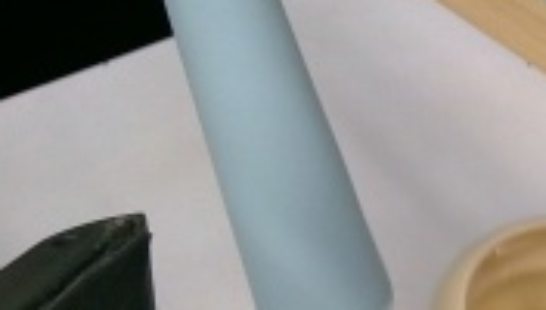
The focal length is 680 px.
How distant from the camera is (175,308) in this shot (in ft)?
1.221

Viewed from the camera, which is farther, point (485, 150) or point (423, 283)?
point (485, 150)

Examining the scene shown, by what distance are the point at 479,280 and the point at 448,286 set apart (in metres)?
0.017

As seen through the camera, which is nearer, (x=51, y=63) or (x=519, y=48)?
(x=519, y=48)

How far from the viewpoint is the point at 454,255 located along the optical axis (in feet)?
1.188

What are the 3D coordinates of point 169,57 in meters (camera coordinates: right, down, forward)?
(-0.075, -0.074, 0.546)

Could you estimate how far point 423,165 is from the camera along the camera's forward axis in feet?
1.366

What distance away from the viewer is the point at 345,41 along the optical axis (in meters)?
0.526

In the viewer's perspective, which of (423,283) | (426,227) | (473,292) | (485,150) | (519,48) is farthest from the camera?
(519,48)

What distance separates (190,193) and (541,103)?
0.781ft

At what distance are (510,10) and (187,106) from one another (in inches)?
10.99

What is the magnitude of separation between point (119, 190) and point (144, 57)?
0.143 m

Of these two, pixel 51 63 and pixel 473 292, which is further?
pixel 51 63

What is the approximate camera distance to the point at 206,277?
1.261ft

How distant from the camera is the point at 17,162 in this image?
48.2cm

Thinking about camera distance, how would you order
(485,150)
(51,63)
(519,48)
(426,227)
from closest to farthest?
(426,227) < (485,150) < (519,48) < (51,63)

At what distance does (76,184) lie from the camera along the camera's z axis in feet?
1.500

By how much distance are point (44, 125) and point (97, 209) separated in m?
0.101

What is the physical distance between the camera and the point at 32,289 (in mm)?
74

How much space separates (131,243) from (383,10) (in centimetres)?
49.6

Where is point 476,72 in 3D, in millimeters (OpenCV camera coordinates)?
(147, -60, 473)

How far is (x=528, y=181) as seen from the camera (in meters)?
0.390

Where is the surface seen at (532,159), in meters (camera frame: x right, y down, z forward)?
(0.162, 0.002, 0.403)
